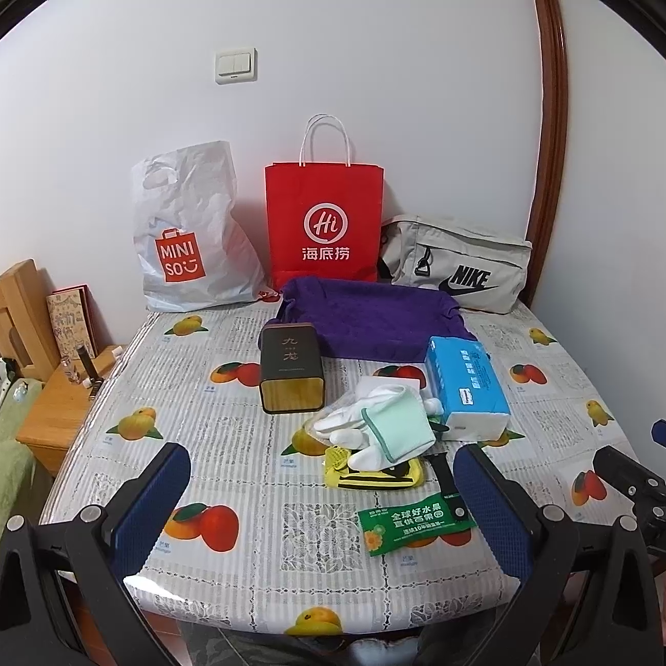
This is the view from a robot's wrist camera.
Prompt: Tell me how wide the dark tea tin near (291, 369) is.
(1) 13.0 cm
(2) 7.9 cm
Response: 2

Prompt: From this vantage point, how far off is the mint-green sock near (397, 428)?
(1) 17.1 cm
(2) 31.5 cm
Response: 2

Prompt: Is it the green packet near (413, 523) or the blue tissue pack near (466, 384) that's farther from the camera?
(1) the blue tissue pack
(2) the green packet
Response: 1

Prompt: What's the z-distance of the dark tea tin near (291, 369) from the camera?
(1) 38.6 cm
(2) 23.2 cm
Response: 1

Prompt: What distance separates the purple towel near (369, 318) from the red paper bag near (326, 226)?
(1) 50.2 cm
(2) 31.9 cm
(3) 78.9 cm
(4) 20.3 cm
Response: 4

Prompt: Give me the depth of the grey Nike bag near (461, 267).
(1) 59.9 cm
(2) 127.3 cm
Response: 1

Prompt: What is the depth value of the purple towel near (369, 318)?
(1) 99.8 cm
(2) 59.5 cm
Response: 2

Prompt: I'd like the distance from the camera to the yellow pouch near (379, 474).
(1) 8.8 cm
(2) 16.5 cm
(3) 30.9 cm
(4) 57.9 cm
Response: 3

